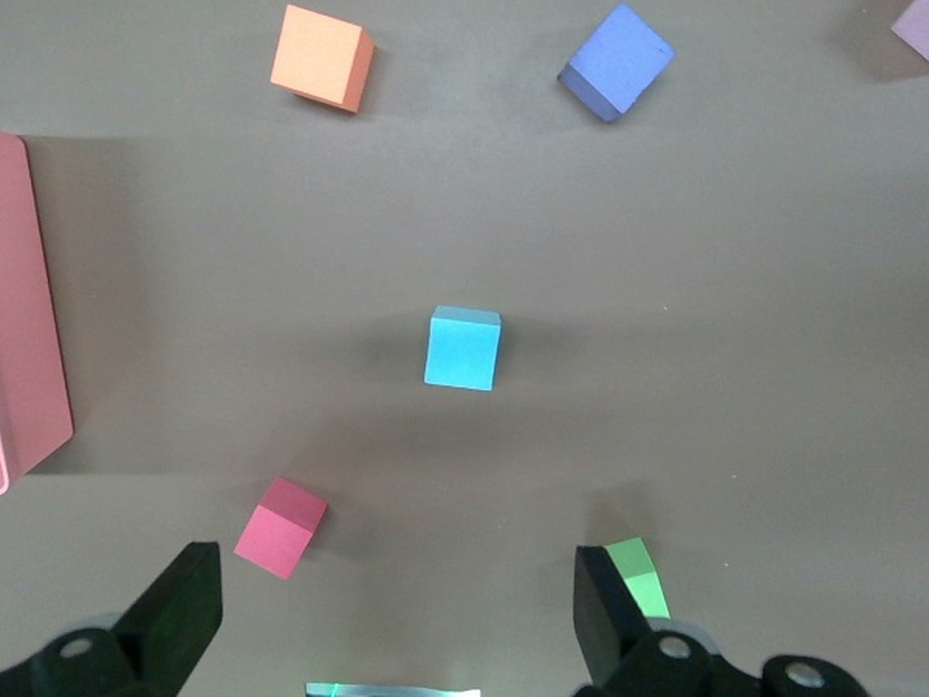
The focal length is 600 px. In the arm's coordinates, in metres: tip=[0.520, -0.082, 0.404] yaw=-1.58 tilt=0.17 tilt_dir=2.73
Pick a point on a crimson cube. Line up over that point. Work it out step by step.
Crimson cube: at (281, 527)
Going straight down, the gripper lands at: (457, 289)
Error right in the picture ≈ -0.164 m
Error up in the picture ≈ -0.211 m
Picture right, in the arm's axes = (cos(yaw), sin(yaw)) = (cos(-1.58), sin(-1.58)) = (-0.009, -1.000)
Picture up, in the arm's axes = (-sin(yaw), cos(yaw)) = (1.000, -0.009)
Move = error right × picture right + error up × picture up = -0.164 × (-0.009, -1.000) + (-0.211) × (1.000, -0.009) = (-0.210, 0.166) m
Goal = tip + move = (0.520, -0.082) + (-0.210, 0.166) = (0.310, 0.084) m
Distance to move = √((-0.210)² + 0.166²) = 0.268 m
Lined up before moving (within 0.02 m)? 0.268 ≥ 0.02, so no
